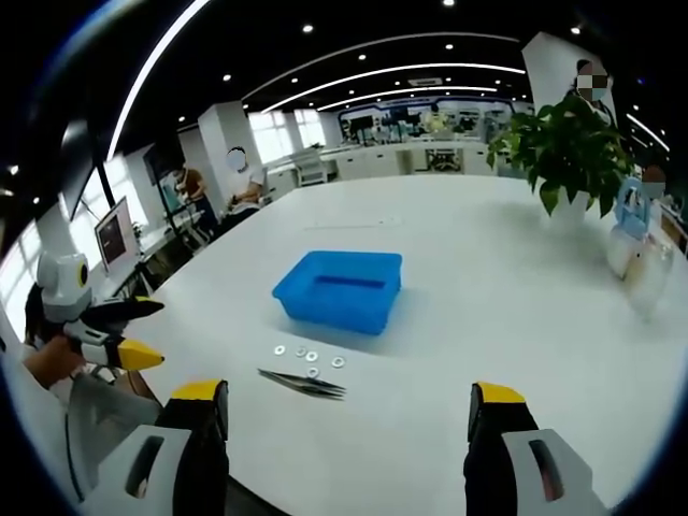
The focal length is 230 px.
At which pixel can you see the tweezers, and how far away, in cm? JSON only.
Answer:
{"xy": [301, 384], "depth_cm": 24.7}

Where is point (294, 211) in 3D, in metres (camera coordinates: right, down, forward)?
(-0.205, -0.245, 0.845)

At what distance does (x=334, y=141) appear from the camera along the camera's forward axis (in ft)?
17.311

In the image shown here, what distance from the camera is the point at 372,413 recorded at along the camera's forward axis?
20.2 centimetres

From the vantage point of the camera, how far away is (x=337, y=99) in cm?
460.4

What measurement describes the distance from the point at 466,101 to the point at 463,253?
5.412 m

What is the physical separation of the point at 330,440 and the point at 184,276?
2.247 ft

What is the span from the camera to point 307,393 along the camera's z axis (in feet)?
0.768

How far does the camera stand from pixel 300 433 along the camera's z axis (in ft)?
0.635

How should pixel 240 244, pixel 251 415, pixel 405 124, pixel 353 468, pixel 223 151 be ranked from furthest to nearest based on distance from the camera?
pixel 405 124 → pixel 223 151 → pixel 240 244 → pixel 251 415 → pixel 353 468

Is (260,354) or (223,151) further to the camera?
(223,151)

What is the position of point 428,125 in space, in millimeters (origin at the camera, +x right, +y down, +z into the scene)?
(1754, -3211, 3903)

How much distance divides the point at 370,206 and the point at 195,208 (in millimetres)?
2135

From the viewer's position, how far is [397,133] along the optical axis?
4.275 metres

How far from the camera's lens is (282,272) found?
47.1 cm

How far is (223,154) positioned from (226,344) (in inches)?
150.87

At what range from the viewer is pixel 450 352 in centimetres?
23.8

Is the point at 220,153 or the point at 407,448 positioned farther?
the point at 220,153
